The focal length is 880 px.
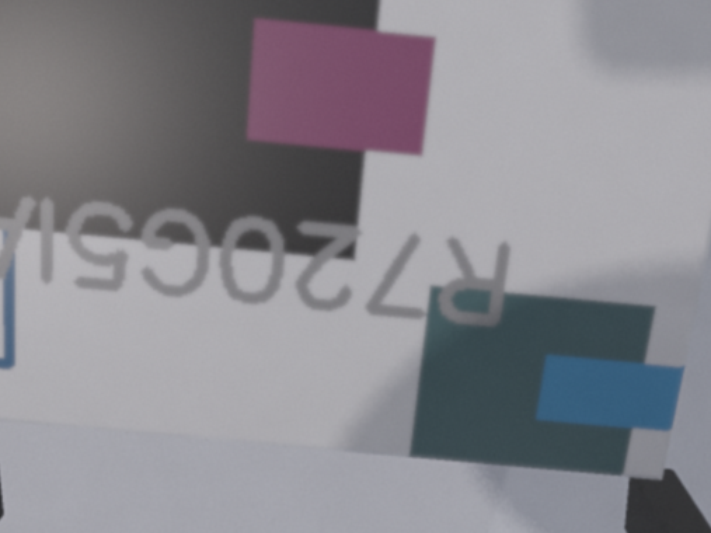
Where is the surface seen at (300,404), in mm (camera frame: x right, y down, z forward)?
(-6, 15, 94)

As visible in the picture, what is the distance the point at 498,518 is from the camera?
0.531ft

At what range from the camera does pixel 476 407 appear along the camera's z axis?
0.307 ft

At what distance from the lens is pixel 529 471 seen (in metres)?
0.159

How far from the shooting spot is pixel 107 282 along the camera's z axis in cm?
9.0

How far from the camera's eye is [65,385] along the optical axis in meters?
0.093

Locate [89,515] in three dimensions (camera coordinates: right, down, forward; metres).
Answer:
(-0.049, 0.046, 0.162)

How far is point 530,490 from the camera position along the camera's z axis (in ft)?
0.526

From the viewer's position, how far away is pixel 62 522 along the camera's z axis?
162 millimetres

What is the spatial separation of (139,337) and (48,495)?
0.276 ft

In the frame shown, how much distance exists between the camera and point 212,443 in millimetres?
158

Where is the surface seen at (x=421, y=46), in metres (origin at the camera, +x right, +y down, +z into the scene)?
(0.006, -0.021, 0.084)

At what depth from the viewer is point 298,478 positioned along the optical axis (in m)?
0.160
